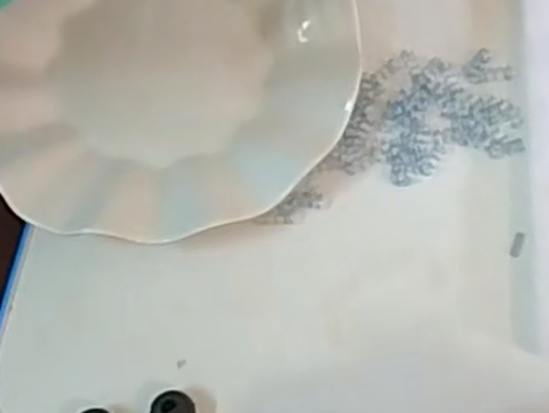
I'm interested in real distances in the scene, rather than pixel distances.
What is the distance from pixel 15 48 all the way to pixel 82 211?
93 millimetres

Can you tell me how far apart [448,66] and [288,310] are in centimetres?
14.3

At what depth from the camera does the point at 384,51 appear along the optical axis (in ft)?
1.30

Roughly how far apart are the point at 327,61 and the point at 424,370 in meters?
0.15

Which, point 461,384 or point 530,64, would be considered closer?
point 461,384

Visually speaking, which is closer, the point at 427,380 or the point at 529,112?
the point at 427,380

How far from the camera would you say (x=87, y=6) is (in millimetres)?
400

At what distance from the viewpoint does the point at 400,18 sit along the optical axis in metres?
0.41

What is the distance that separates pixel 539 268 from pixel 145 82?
0.20 metres

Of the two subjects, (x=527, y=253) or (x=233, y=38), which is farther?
(x=233, y=38)

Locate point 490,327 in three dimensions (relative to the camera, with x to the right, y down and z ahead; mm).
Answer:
(91, 51, 350)

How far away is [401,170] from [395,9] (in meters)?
0.09

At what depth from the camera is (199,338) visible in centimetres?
34.9

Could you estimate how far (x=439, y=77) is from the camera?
0.39m

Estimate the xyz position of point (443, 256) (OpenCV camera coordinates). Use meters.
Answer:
(0.074, 0.022, 0.361)

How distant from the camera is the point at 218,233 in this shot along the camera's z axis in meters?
0.36

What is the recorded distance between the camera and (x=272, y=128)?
37.6 cm

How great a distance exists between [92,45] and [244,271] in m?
0.13

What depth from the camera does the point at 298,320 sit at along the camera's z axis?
35.0cm

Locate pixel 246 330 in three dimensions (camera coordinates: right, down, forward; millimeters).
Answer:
(-12, 52, 350)

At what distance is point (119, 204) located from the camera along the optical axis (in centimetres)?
35.3
